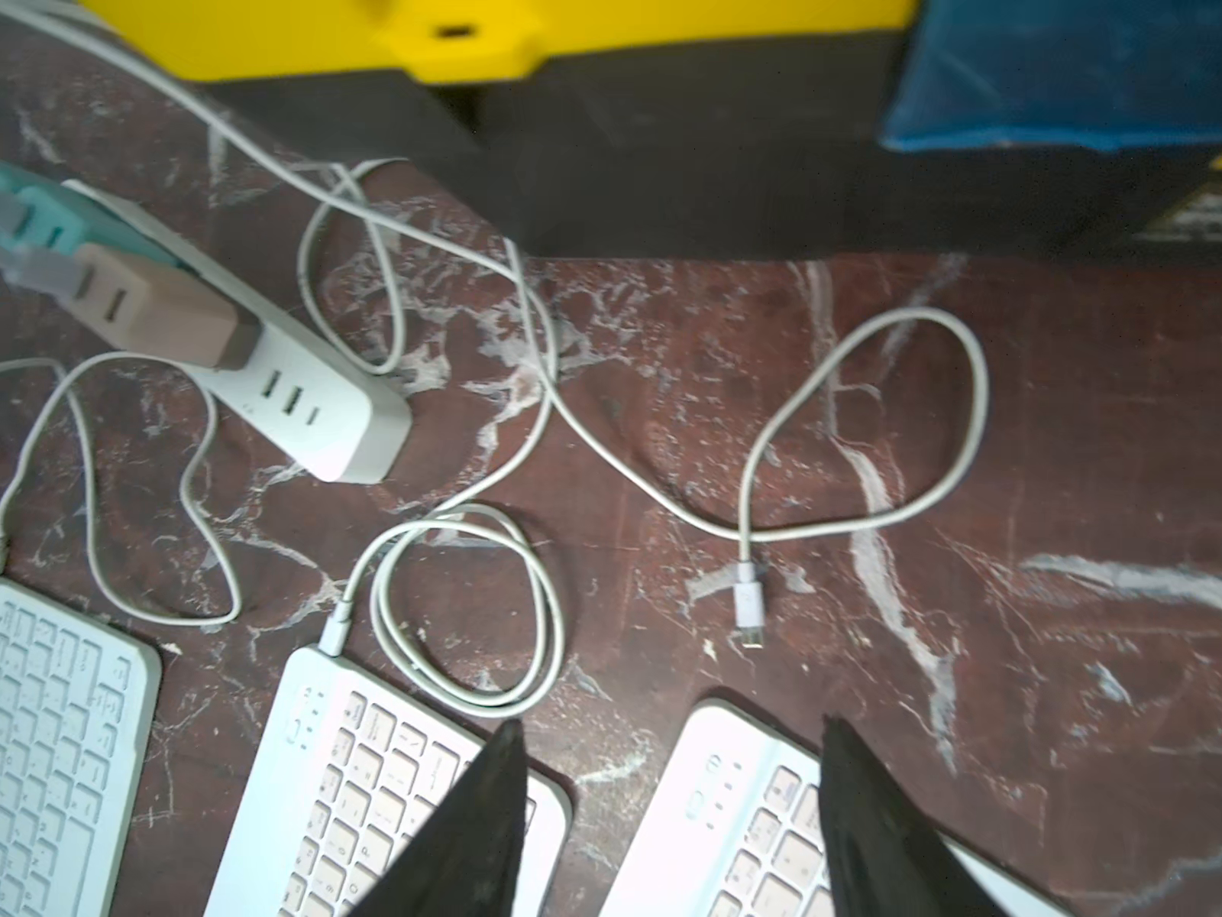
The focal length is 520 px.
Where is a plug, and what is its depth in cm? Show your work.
Position in the image: (145, 303)
Edges: (147, 353), (175, 267)
Size in the image = √((175 - 147)² + (353 - 267)²) = 90 px
True size ≈ 3.3 cm
Distance = focal length × true size / size in the image = 520 × 3.3 / 90 = 19.1 cm
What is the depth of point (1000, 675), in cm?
18.2
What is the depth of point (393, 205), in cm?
24.8
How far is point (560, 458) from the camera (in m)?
0.223
